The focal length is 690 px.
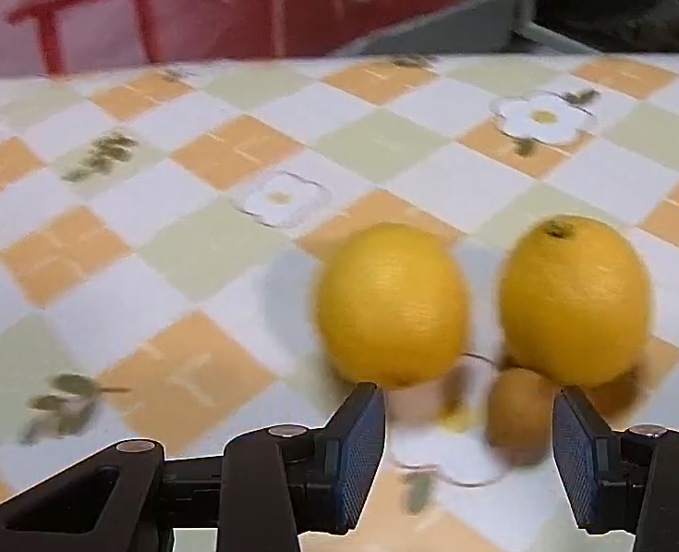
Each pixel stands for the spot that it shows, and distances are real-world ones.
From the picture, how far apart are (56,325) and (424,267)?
6.59 inches

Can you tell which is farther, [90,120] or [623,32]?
[623,32]

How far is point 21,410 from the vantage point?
0.258 meters

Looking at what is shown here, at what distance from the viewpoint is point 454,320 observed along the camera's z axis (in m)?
0.227

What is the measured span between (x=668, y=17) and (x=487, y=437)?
4.073 ft

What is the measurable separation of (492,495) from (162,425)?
0.397ft

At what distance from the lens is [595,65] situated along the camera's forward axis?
1.348 feet

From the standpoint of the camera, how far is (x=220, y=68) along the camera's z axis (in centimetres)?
44.5

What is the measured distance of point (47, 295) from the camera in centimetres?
30.3

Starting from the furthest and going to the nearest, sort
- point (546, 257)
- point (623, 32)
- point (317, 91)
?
point (623, 32) > point (317, 91) > point (546, 257)

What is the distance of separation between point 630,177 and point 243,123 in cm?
21.3

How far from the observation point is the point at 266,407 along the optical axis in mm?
251

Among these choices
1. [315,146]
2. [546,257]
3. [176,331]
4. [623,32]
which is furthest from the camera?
[623,32]

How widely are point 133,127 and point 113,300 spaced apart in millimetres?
142

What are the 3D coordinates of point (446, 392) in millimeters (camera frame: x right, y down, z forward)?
(38, 42, 248)

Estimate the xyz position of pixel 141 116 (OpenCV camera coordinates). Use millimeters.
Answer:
(-123, -94, 406)

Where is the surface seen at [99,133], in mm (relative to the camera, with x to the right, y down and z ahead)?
(-147, -83, 398)

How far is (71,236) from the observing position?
331 mm

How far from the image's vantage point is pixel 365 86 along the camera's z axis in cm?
40.7

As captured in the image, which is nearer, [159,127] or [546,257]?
[546,257]

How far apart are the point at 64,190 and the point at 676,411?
0.318 metres

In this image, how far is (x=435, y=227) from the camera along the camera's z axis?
30.9 centimetres

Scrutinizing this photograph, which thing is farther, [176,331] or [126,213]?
[126,213]
